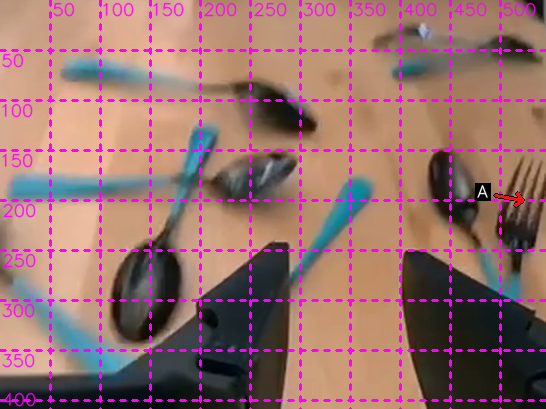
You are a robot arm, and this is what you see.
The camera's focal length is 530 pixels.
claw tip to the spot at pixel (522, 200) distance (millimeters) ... 286
